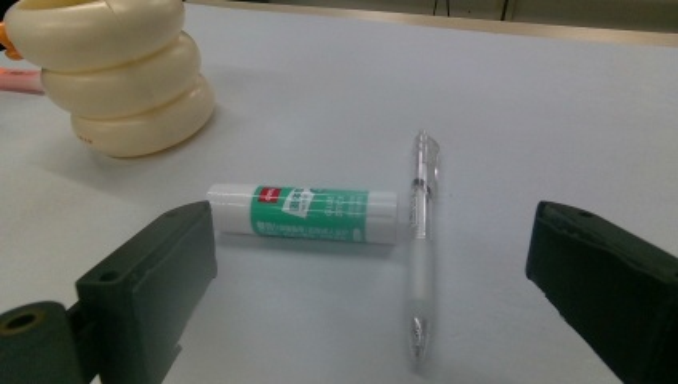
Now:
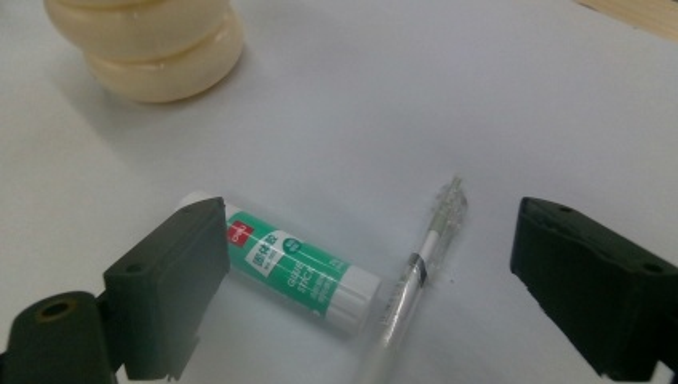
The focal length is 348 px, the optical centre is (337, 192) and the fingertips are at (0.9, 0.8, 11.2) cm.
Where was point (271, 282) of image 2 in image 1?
[310, 221]
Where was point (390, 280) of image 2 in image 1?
[404, 193]
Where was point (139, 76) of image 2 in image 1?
[135, 127]
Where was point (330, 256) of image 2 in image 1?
[349, 190]
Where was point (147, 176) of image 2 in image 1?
[158, 204]
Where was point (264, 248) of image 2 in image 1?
[296, 196]
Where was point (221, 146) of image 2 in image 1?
[219, 168]
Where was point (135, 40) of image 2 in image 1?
[135, 92]
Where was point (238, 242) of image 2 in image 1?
[272, 199]
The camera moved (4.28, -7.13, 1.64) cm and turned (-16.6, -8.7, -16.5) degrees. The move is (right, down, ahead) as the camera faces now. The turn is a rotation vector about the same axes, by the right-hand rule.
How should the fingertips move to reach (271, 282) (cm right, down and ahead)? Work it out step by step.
In image 1: (310, 221)
Lens distortion: small
With the camera's turn undone = (310, 221) rotated by (16.6, 8.7, 16.5) degrees = (370, 119)
Shift in y = 119 - 282 = -163 px
Pixels from centre = 119 - 192 = -73 px
Depth = (focal length * move down - pixels from centre * move ahead) / shift = (348 * (-7.13) - (-73) * 1.64) / (-163) = (-2481.24 - (-119.72)) / (-163) = -2361.52 / (-163) = 14.5 cm
Right of the camera = (x - centre x) * depth / focal length = (271 - 337) * 14.5 / 348 = -2.8 cm
Down from the camera = (y - centre y) * depth / focal length = (282 - 192) * 14.5 / 348 = 3.8 cm
From the fingertips = (right, down, depth) - fingertips = (-2.8, 3.8, 14.5) - (0.9, 0.8, 11.2) = (-3.7, 3.0, 3.3) cm
Would the fingertips close on that exact spot? no
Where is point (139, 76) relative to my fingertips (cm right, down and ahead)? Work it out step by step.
In image 1: (135, 127)
Lens distortion: small
With the camera's turn undone = (135, 127) rotated by (16.6, 8.7, 16.5) degrees = (222, -29)
Shift in y = -29 - 76 = -105 px
Pixels from centre = -29 - 192 = -221 px
Depth = (focal length * move down - pixels from centre * move ahead) / shift = (348 * (-7.13) - (-221) * 1.64) / (-105) = (-2481.24 - (-362.44)) / (-105) = -2118.8 / (-105) = 20.2 cm
Right of the camera = (x - centre x) * depth / focal length = (139 - 337) * 20.2 / 348 = -11.5 cm
Down from the camera = (y - centre y) * depth / focal length = (76 - 192) * 20.2 / 348 = -6.7 cm
From the fingertips = (right, down, depth) - fingertips = (-11.5, -6.7, 20.2) - (0.9, 0.8, 11.2) = (-12.4, -7.5, 9.0) cm
Would the fingertips close on that exact spot? no
